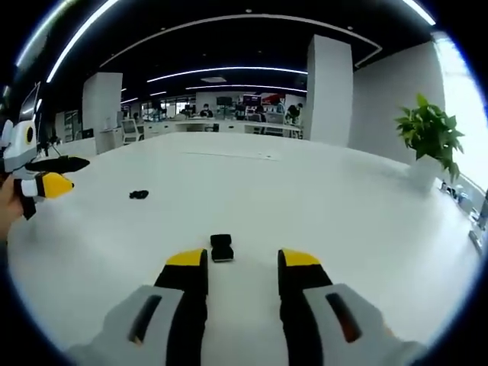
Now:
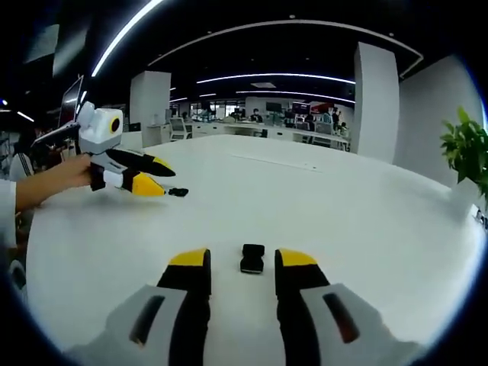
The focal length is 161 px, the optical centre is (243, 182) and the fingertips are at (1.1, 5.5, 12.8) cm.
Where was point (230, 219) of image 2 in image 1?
[194, 214]
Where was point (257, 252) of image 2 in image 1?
[225, 241]
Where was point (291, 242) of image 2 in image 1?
[261, 232]
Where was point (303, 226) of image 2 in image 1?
[267, 213]
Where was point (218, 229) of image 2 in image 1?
[184, 225]
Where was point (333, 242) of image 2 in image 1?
[300, 225]
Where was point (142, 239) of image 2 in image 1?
[110, 246]
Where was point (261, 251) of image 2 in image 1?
[228, 240]
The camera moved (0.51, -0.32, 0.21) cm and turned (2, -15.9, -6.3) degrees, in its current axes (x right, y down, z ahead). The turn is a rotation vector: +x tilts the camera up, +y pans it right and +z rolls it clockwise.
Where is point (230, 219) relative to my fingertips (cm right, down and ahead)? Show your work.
In image 1: (194, 214)
Lens distortion: small
With the camera's turn undone = (194, 214) rotated by (-2, 15.9, 6.3) degrees = (237, 215)
Parallax in x = 237 - 230 = 7 px, too small to triangulate
Depth by eye: about 19.5 cm
Right of the camera: about -1.6 cm
Down from the camera: about 4.7 cm
From the fingertips = (right, down, depth) - fingertips = (-1.6, 4.7, 19.5) - (1.1, 5.5, 12.8) = (-2.7, -0.8, 6.7) cm
Between the fingers? no
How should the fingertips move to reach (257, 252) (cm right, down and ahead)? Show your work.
In image 1: (225, 241)
Lens distortion: small
With the camera's turn undone = (225, 241) rotated by (-2, 15.9, 6.3) degrees = (263, 248)
Parallax in x = 263 - 257 = 6 px, too small to triangulate
Depth by eye: about 13.7 cm
Right of the camera: about 1.3 cm
Down from the camera: about 6.4 cm
From the fingertips = (right, down, depth) - fingertips = (1.3, 6.4, 13.7) - (1.1, 5.5, 12.8) = (0.2, 0.9, 0.9) cm
Between the fingers? maybe
